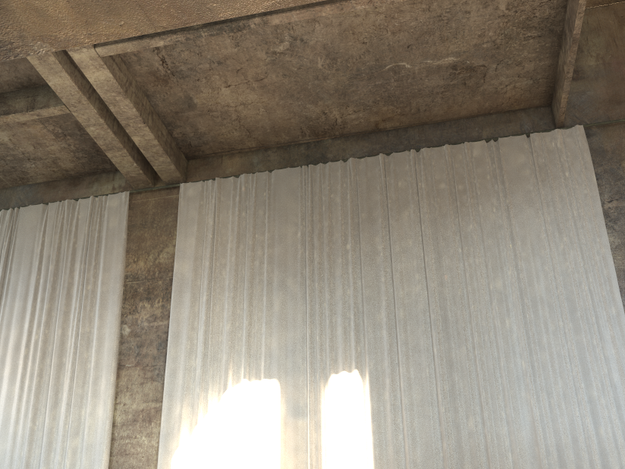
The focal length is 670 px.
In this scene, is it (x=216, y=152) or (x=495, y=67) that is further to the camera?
(x=216, y=152)

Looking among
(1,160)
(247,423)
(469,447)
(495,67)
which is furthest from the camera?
(1,160)

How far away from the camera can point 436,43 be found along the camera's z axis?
37.6 ft

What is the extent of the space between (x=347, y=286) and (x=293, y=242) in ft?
4.51

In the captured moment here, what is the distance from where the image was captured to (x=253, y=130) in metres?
13.3

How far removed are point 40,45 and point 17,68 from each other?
8.73m

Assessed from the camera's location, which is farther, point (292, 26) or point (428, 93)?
point (428, 93)

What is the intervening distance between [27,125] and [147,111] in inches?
98.7

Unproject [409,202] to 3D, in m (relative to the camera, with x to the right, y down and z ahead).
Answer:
(1.75, -0.57, 12.22)

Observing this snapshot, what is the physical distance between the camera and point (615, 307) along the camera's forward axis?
10.4 metres

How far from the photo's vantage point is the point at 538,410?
32.5 ft

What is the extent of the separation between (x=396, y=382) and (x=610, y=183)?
515 cm

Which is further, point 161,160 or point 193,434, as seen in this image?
point 161,160

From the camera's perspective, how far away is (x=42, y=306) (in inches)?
507

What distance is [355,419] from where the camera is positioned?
1040 centimetres

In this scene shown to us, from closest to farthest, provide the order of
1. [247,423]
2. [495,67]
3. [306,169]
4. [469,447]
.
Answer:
[469,447], [247,423], [495,67], [306,169]

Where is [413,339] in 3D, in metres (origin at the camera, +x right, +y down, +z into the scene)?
(1.66, 1.73, 10.89)

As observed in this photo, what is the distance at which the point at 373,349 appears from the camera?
10930 mm

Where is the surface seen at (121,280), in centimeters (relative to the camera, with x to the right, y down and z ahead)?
(-363, 88, 1277)

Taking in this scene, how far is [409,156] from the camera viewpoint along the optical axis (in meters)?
12.7

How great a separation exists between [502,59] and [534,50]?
20.7 inches

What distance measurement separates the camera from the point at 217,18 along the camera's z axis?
3829 mm

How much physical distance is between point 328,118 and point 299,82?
3.51 ft
